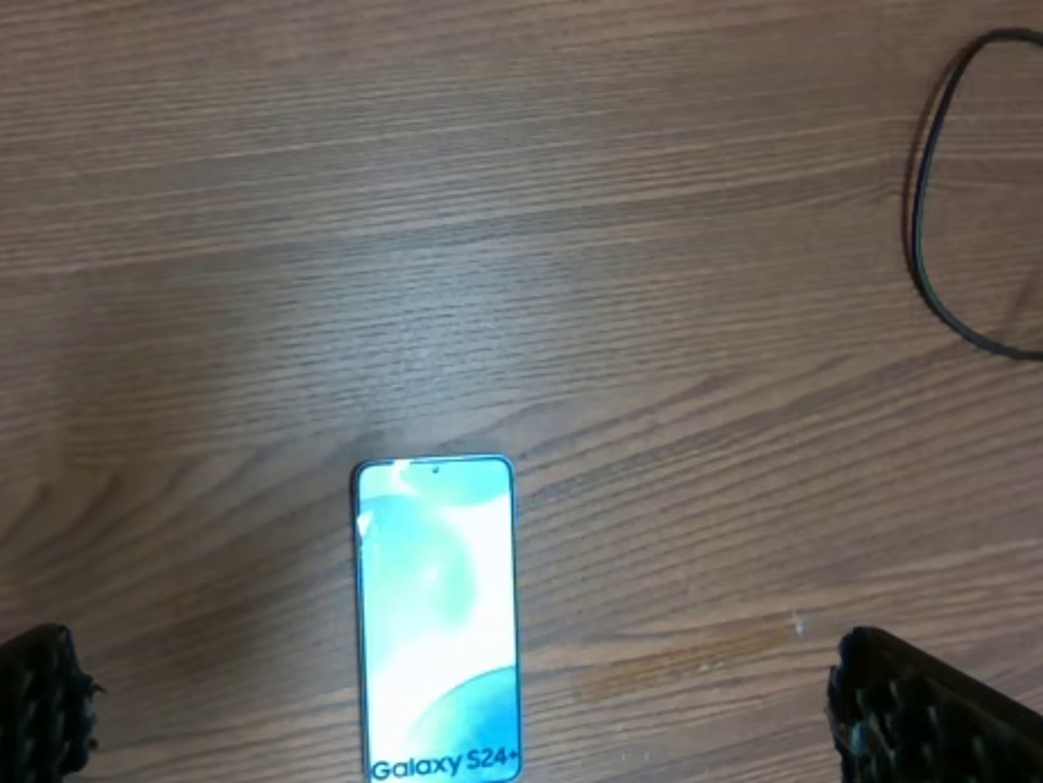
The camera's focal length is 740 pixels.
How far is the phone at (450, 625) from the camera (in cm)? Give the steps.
Actual span ≈ 7.4 cm
Endpoints: (361, 629), (517, 623)
Span in the image = √((517 − 361)² + (629 − 623)²) = 156 px
Distance from the camera = focal length × actual span / span in the image = 740 × 7.4 / 156 = 35.1 cm
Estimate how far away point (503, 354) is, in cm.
35.8
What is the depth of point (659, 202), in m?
0.374
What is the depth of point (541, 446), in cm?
36.2
